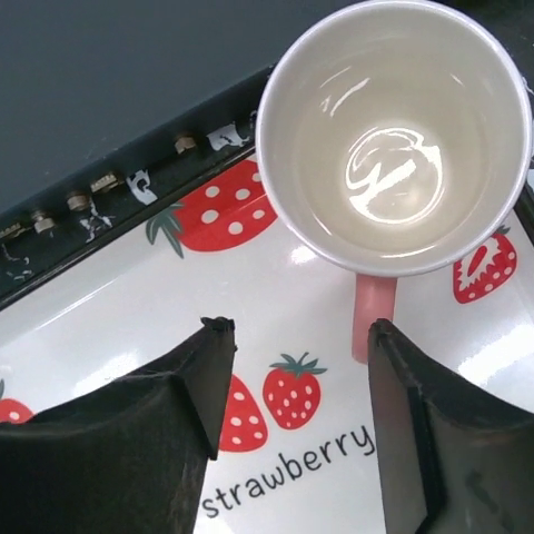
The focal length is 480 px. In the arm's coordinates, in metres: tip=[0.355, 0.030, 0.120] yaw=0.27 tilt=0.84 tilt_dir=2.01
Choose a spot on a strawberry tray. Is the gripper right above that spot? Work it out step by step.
Strawberry tray: pixel (209, 260)
Going straight down, the gripper lands at: (343, 295)
Offset right in the image: about -0.074 m
Offset up in the image: about 0.018 m
Image right, in the arm's axes = (cos(yaw), sin(yaw)) = (cos(0.27), sin(0.27)) = (0.964, 0.267)
Image up, in the arm's axes = (-sin(yaw), cos(yaw)) = (-0.267, 0.964)
Move = offset right * image right + offset up * image up = -0.074 * (0.964, 0.267) + 0.018 * (-0.267, 0.964) = (-0.076, -0.002) m
Goal = tip + move = (0.355, 0.030) + (-0.076, -0.002) = (0.279, 0.028) m
Distance to move = sqrt((-0.076)^2 + (-0.002)^2) = 0.076 m
Lined up (within 0.02 m)? 0.076 >= 0.02, so no
